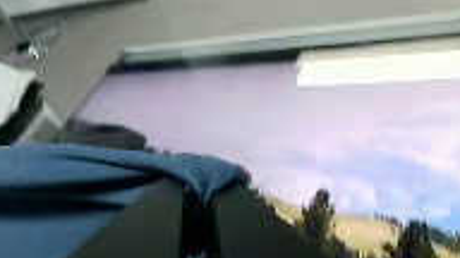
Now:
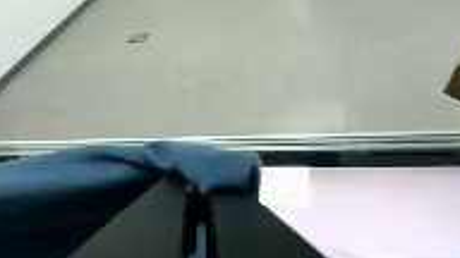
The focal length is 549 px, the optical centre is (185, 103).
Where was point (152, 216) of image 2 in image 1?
on the gripper
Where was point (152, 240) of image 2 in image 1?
on the gripper
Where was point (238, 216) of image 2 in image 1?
on the gripper
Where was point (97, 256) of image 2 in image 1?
on the gripper
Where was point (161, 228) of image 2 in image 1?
on the gripper
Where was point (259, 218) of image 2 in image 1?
on the gripper
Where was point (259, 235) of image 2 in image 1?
on the gripper
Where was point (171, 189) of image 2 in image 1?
on the gripper
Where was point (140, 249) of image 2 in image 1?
on the gripper
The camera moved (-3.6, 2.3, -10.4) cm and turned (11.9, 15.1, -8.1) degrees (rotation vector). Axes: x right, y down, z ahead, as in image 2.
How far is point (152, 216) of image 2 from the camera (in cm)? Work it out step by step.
Same point in image 1: it moves with the camera, so can't triangulate
Depth by eye ≈ 14.6 cm
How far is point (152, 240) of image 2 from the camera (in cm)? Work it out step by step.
Same point in image 1: it moves with the camera, so can't triangulate
Depth by eye ≈ 13.1 cm
